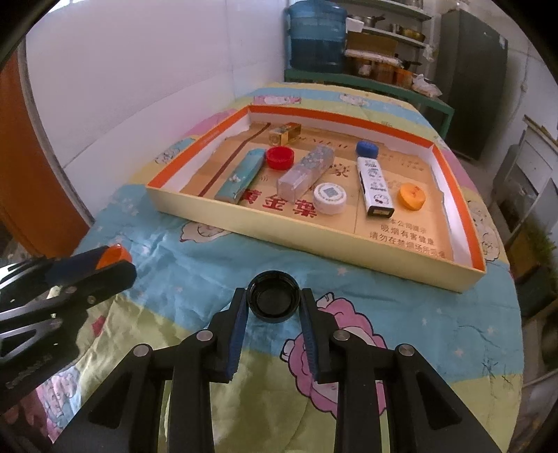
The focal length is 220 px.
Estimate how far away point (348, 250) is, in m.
0.14
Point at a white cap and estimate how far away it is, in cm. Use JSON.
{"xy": [330, 198], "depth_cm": 17.5}
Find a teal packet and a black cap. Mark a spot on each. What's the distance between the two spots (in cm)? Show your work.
Teal packet: at (241, 179), depth ≈ 19.3 cm
Black cap: at (274, 300), depth ≈ 11.9 cm
Gap in the image plane ≈ 9.5 cm
Depth gap = 19.3 - 11.9 = 7.4 cm
Distance = sqrt(gap in the image plane^2 + depth gap^2) = sqrt(9.5^2 + 7.4^2) = 12.0 cm
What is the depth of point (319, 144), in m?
0.26
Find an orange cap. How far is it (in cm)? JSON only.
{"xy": [113, 256], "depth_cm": 11.8}
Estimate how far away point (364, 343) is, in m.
0.07
